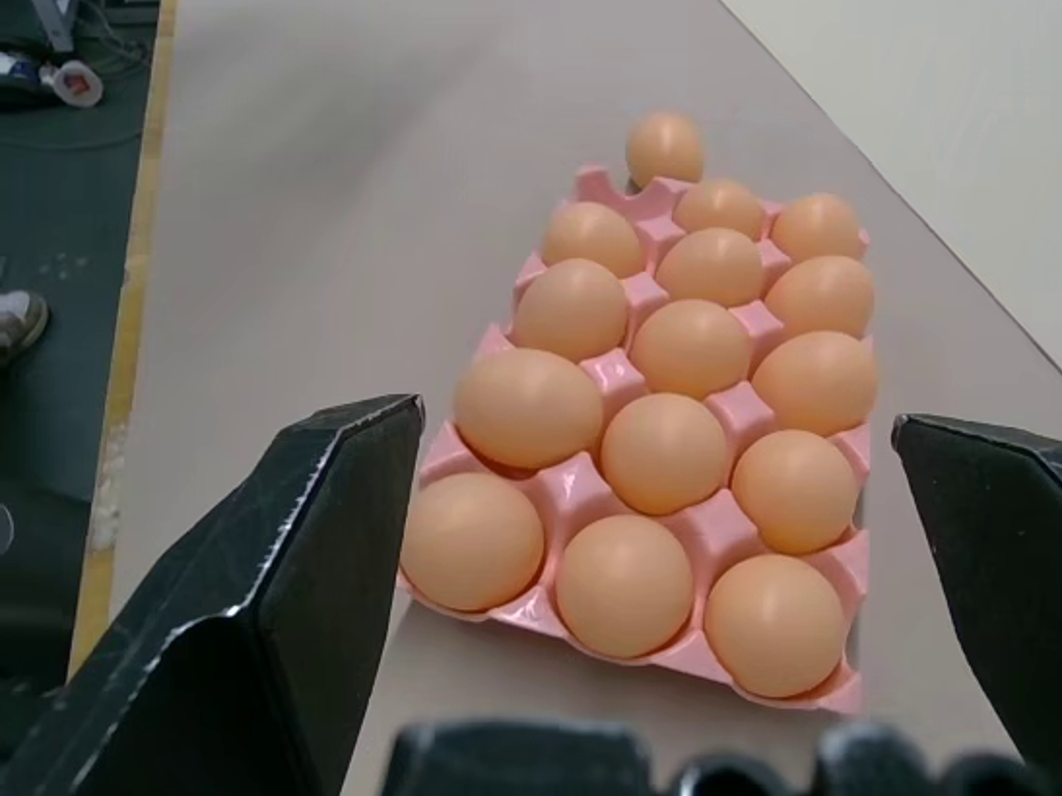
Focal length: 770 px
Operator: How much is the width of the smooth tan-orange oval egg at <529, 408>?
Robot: 4.7 centimetres
